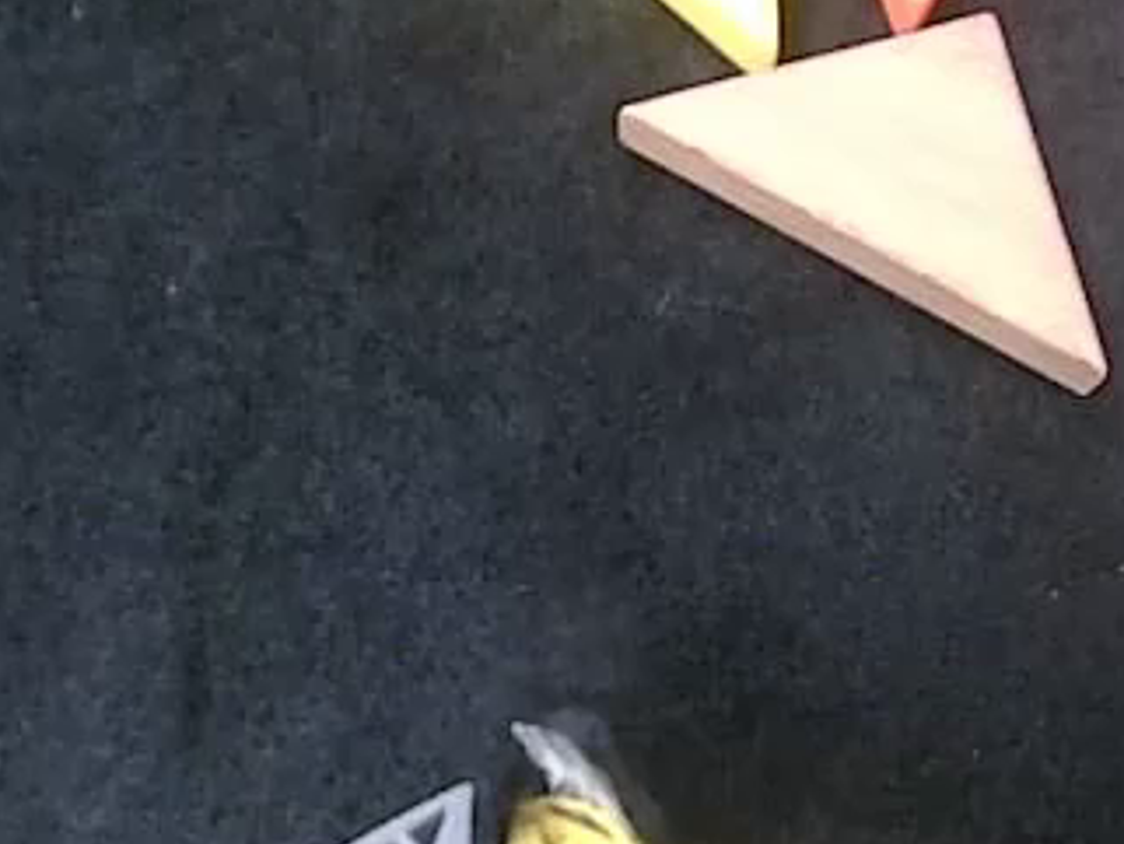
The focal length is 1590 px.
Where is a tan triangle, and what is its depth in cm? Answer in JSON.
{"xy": [884, 152], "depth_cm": 14.2}
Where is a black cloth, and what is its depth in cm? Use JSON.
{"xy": [113, 362], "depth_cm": 14.4}
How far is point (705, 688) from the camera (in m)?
0.139
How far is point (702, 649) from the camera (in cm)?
14.0
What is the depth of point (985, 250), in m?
0.140
